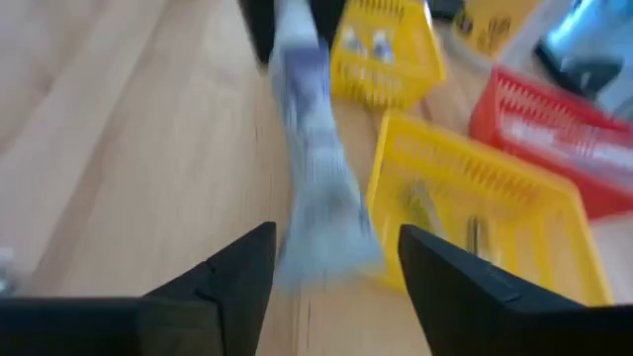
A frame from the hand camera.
Point [345, 302] is further than point [466, 274] by how much? Report lengths in cm.
About 13.0 cm
Determine the distance from point [322, 77] to point [41, 78]. Report lengths in cm.
About 24.9 cm
Between point [466, 274] and point [345, 302], how far is it? Report lengths in cm.
About 14.2 cm
How far away does point [41, 78] sit from the point where this was shot? Report lengths in cm.
About 23.9 cm
From where the camera stands, is point [511, 142] or point [338, 184] closer?
Point [338, 184]
How far back from the lens is point [322, 77]? Report lengths in cm.
About 10.8 cm
i need the depth for point [438, 153]
Report lengths in cm.
About 23.9 cm
How much is the distance from point [338, 184] to point [438, 153]? Report lengths in cm.
About 16.5 cm
